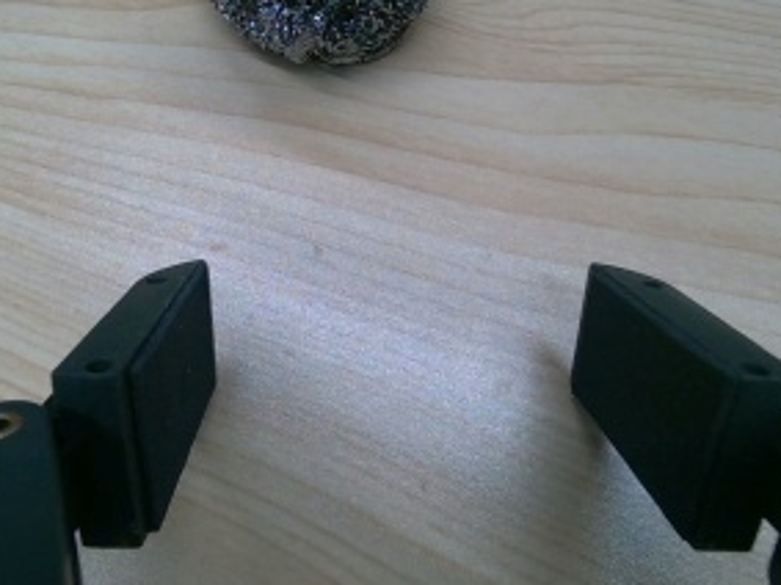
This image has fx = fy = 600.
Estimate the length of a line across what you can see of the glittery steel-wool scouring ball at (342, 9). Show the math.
Physical size ≈ 4.6 cm
Endpoints: (216, 9), (423, 9)
Apparent size = 423 − 216 = 207 px
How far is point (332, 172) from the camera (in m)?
0.13
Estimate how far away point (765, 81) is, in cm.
14.3
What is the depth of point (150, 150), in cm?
13.0
